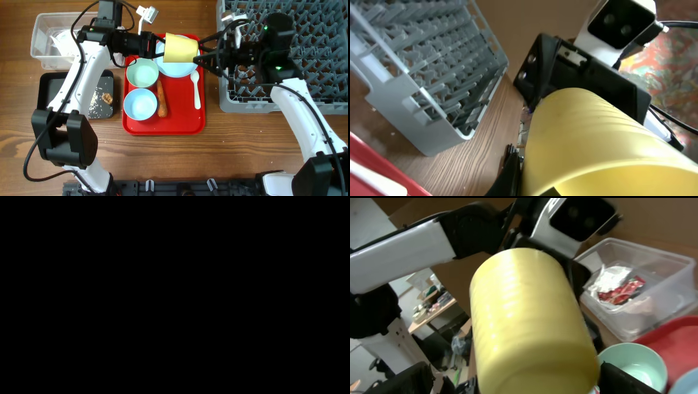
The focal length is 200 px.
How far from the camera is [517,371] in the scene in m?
0.075

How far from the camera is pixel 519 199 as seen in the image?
0.773 ft

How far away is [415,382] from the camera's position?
0.253 ft

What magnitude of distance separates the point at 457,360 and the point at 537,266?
2449mm

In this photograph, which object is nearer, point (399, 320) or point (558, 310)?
point (558, 310)

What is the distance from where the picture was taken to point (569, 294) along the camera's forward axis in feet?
0.336

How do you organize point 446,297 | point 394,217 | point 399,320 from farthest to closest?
1. point 446,297
2. point 394,217
3. point 399,320

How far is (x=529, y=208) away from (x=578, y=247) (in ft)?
0.299

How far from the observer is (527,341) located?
74mm

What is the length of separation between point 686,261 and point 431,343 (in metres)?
2.702

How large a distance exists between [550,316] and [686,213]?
2.052 feet

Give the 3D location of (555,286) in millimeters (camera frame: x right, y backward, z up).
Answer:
(15, -97, 4)

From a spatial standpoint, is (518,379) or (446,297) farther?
(446,297)

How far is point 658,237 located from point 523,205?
0.616 meters

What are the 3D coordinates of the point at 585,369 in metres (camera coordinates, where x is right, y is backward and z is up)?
(0.025, -0.081, -0.030)

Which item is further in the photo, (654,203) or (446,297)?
(446,297)

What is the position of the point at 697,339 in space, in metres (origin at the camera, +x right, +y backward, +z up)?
(0.318, -0.375, -0.080)

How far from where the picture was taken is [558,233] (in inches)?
7.03

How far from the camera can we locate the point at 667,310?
1.416 ft

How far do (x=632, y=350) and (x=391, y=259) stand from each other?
0.432 meters

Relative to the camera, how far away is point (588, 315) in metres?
0.578

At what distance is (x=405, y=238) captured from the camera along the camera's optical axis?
241 mm

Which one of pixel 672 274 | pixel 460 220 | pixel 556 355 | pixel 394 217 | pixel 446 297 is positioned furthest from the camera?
pixel 446 297
